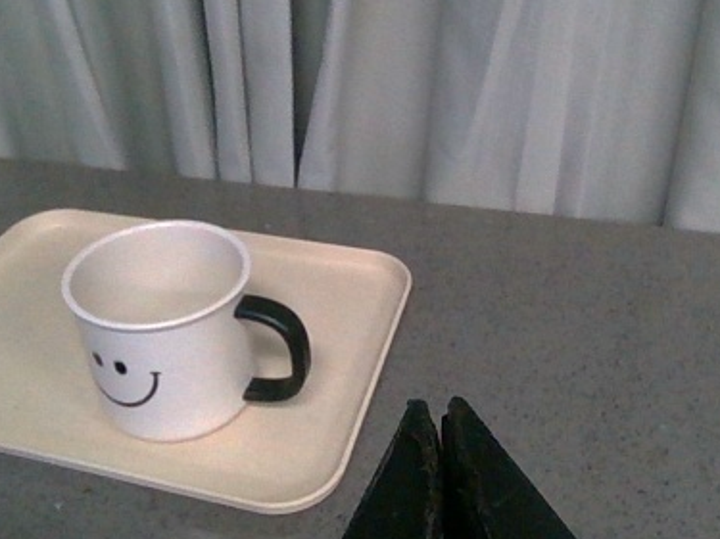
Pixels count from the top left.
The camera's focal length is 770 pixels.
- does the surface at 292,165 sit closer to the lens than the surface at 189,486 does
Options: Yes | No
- No
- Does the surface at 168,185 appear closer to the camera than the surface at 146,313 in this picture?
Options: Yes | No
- No
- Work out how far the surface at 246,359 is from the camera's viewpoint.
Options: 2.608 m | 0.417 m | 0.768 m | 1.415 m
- 0.417 m
